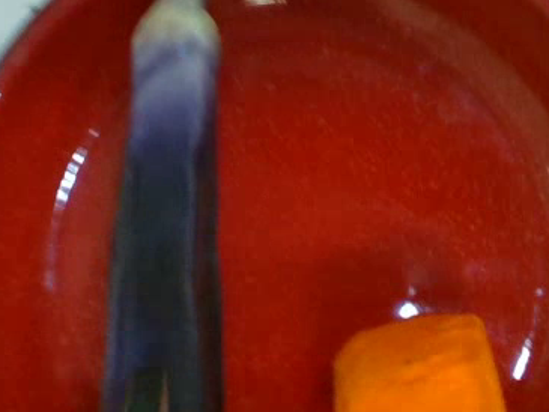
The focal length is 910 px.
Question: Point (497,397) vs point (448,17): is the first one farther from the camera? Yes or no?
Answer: No.

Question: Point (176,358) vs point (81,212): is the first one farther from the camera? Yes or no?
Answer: No.

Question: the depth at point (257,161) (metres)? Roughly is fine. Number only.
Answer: 0.34

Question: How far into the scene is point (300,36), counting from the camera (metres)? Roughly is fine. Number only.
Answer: 0.34

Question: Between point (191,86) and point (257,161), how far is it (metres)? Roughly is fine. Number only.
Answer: 0.04

